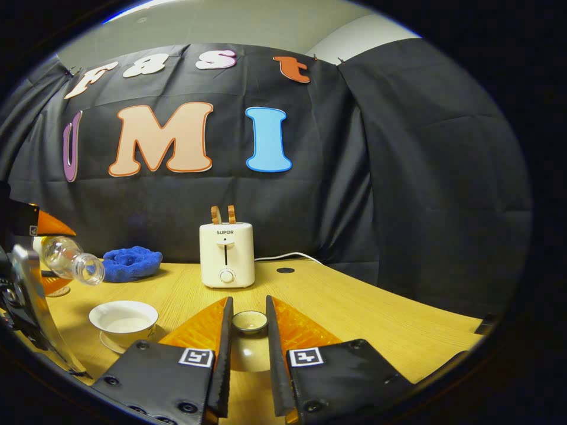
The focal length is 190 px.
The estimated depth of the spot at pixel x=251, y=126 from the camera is 66.7 cm.
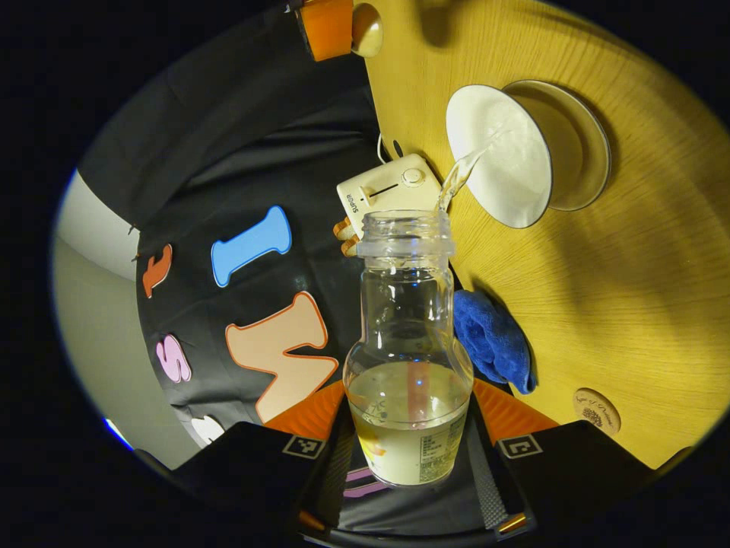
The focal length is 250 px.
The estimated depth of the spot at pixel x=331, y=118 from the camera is 47.1 cm.
